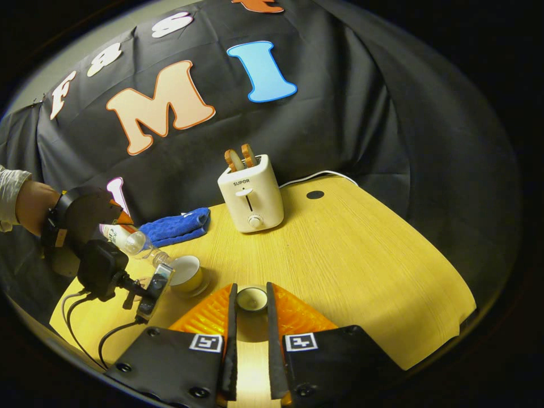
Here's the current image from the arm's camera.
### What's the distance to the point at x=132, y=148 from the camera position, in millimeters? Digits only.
544

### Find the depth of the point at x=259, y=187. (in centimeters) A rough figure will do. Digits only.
40

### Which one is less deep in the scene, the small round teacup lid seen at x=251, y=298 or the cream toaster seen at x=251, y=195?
small round teacup lid

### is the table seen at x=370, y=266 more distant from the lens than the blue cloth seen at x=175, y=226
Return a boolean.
False

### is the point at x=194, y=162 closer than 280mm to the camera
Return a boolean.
False

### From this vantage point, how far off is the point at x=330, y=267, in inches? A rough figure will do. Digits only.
11

